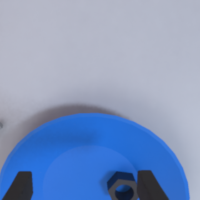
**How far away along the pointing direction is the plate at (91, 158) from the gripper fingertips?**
Still 6.3 cm.

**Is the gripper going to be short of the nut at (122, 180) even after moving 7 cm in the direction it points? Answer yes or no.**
no

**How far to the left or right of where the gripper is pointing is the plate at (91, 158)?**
About 0.7 cm right.

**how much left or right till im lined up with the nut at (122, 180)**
Should be 3.3 cm right.

